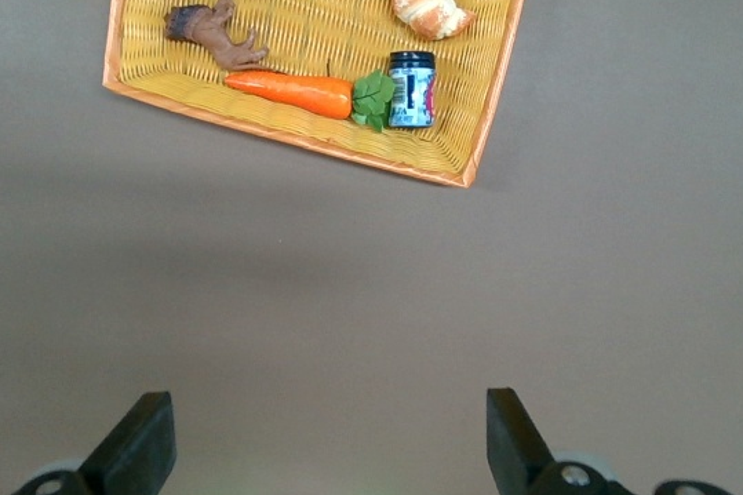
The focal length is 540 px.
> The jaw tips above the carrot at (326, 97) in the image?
no
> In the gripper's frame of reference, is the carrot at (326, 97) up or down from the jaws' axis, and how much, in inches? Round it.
up: 5 inches
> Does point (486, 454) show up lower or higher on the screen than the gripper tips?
lower
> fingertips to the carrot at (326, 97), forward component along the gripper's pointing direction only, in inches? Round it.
around 17 inches
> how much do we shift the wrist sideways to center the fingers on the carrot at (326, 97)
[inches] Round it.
1 inch left
